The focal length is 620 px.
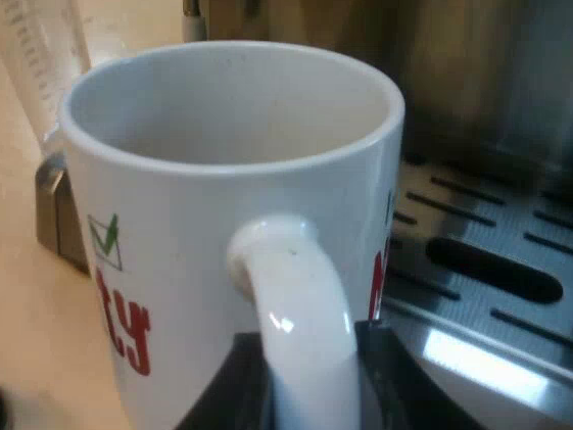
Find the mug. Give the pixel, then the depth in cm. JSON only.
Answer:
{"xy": [208, 210], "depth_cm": 12.3}

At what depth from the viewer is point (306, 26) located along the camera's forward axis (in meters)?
0.315

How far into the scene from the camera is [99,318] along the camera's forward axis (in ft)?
1.016

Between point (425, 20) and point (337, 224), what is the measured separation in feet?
0.575

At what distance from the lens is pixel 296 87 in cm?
18.3

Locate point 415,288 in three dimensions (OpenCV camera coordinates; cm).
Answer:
(5.2, 3.0, 24.9)

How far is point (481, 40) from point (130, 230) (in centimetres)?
20.3

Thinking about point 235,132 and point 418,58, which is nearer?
point 235,132

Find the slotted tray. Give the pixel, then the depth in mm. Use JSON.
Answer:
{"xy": [505, 272], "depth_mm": 258}

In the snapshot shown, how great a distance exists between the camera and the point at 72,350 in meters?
0.295

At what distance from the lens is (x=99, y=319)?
0.309 m

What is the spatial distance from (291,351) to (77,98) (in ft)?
0.285

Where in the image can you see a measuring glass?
(35, 57)

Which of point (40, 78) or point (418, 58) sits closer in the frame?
point (418, 58)

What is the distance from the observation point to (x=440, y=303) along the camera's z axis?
0.242m

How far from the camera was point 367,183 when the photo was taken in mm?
142

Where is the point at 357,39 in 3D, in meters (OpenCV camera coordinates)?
(0.035, -0.085, 0.305)

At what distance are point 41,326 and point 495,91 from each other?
242 millimetres

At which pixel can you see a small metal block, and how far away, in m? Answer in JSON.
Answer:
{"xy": [55, 216], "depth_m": 0.308}

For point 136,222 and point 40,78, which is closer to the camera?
point 136,222

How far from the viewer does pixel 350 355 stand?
9.9cm
